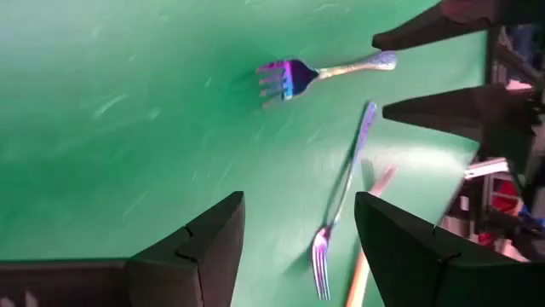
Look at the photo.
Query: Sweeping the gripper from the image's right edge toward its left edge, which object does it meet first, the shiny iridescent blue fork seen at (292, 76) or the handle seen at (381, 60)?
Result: the handle
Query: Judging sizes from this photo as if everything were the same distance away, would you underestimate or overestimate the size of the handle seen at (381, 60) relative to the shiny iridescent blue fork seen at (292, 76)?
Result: underestimate
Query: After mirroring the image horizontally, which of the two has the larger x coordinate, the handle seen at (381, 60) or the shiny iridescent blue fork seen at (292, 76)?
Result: the shiny iridescent blue fork
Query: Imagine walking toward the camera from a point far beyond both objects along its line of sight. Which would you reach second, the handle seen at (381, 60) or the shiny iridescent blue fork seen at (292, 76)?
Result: the shiny iridescent blue fork
